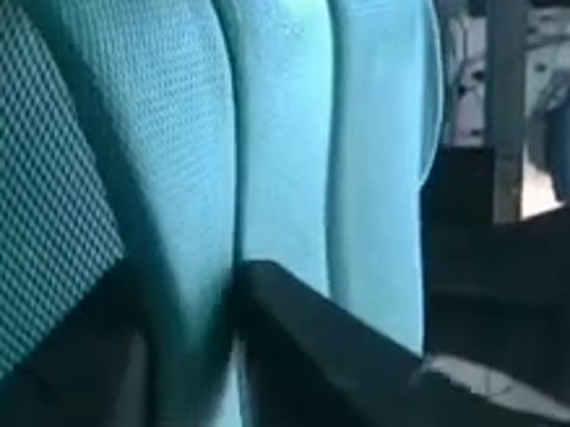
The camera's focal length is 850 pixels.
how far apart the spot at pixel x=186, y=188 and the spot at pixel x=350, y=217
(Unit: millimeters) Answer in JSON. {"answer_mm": 41}
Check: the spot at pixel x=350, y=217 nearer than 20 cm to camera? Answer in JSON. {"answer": true}
